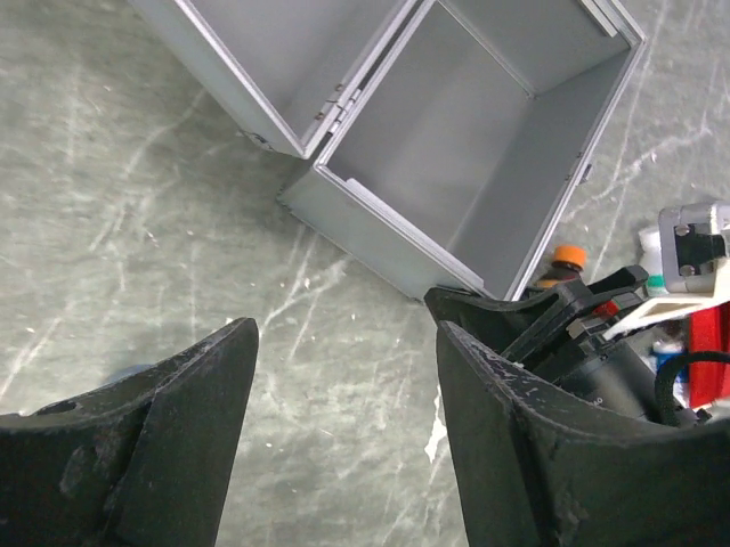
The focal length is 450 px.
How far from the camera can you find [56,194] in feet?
0.97

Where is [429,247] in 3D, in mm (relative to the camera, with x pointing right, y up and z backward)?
(40, 17, -273)

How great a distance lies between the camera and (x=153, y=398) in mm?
82

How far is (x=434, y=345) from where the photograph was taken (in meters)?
0.40

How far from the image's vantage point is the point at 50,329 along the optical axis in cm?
29.4

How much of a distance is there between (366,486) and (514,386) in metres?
0.33

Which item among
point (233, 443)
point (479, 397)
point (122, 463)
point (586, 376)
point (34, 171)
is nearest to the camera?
point (122, 463)

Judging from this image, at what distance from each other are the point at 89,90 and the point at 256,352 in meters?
0.26

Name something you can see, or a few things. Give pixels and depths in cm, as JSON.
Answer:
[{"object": "orange-capped bottle", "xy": [567, 260], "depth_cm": 42.8}]

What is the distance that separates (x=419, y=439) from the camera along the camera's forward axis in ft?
1.30

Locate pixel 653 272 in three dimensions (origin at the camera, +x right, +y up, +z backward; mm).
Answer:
(316, 4, -484)

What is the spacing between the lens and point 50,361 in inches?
11.56

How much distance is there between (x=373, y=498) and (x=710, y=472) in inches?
15.26

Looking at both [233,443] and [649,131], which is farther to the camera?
[649,131]

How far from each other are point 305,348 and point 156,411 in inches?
11.01

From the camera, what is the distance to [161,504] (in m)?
0.08

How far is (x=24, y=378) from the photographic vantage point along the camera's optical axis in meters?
0.29
